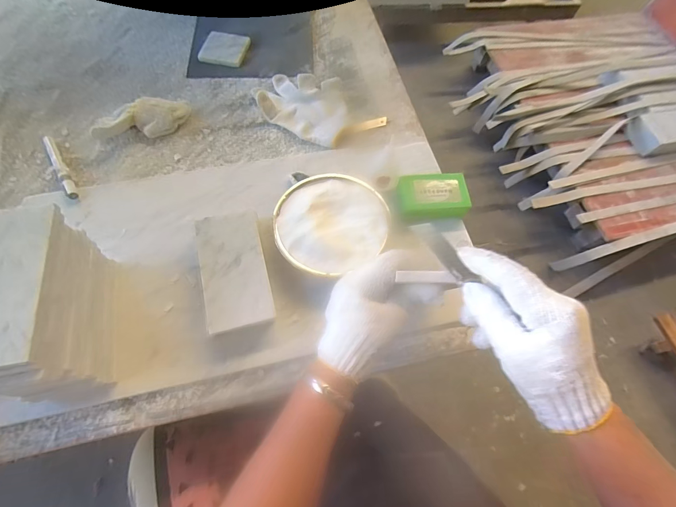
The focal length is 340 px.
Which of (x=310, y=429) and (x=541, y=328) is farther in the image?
(x=310, y=429)

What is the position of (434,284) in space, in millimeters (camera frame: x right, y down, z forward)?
(85, 28, 306)

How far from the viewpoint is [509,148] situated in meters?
1.44

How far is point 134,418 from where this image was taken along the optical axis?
387 mm

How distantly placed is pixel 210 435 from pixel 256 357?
8.99 inches

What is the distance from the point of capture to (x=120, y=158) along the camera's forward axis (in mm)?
525

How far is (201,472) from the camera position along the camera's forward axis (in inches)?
19.01

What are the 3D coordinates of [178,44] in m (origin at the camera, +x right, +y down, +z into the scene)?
(-0.291, -0.382, 0.629)

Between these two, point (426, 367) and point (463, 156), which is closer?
point (426, 367)

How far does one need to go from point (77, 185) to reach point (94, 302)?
0.21m

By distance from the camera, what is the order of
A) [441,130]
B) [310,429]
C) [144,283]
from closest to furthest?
[310,429] → [144,283] → [441,130]

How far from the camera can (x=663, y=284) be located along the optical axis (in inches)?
55.94

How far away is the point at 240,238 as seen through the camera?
0.43m

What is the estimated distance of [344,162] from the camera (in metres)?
0.53

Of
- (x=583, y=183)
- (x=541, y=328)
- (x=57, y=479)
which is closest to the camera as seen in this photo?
(x=541, y=328)

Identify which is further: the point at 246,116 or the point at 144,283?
the point at 246,116

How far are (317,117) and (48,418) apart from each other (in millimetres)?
527

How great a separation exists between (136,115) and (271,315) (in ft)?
1.25

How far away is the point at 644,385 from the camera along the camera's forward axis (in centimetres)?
125.3

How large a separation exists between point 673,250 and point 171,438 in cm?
187.1

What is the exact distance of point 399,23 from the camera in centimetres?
166.9

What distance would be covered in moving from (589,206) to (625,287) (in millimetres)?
413

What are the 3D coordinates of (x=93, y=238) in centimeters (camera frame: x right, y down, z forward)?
(-31.6, -2.0, 44.4)
